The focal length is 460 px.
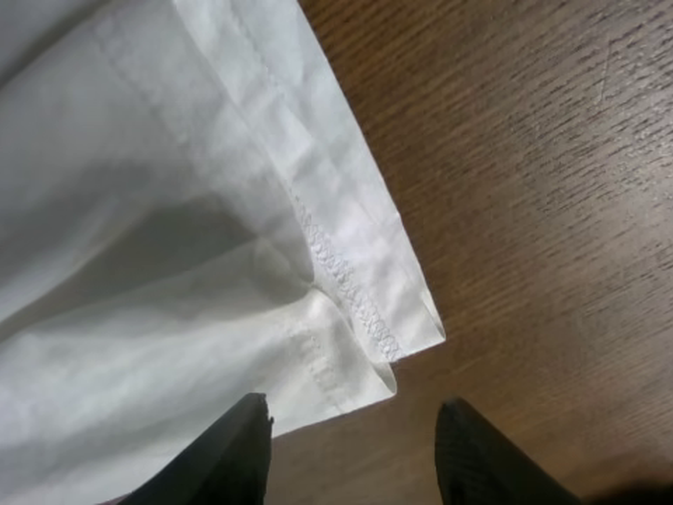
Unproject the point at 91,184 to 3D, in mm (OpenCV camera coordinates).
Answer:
(-67, -19, 126)

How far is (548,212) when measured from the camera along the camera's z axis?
12.9 centimetres

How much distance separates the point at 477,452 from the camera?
0.067 m

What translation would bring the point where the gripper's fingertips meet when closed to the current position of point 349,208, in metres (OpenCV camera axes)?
(0.001, -0.047, 0.034)

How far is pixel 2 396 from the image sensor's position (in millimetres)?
162

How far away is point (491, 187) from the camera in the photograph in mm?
125

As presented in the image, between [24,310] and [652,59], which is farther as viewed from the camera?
[24,310]

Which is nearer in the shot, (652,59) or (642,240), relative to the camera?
(652,59)

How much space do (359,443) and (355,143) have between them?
119 mm

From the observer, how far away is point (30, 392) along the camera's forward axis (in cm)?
16.1

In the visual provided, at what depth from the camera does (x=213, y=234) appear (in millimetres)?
133

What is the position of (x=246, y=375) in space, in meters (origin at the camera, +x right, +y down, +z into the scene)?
(-0.031, 0.042, 0.157)

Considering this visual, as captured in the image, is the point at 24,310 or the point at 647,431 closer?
the point at 24,310

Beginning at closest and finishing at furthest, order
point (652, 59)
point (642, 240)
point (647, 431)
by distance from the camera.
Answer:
point (652, 59)
point (642, 240)
point (647, 431)

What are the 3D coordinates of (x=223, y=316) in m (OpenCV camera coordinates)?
(-0.035, 0.020, 0.144)

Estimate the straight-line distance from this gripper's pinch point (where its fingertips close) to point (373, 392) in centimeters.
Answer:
7.2

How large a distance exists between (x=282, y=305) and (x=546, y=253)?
0.269 ft

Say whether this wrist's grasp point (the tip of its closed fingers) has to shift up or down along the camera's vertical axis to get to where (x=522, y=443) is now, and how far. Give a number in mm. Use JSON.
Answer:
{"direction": "down", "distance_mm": 42}

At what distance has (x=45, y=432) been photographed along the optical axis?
17.1 cm

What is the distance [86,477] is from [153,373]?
68 millimetres

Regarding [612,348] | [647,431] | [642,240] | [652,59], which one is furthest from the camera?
[647,431]

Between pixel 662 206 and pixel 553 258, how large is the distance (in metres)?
0.033

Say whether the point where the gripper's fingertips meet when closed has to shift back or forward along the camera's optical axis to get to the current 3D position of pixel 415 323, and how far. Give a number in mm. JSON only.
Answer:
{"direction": "forward", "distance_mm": 54}

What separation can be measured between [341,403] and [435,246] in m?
0.071

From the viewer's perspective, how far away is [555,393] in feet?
0.539

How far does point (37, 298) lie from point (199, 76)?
0.286 ft

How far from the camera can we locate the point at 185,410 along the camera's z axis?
166mm
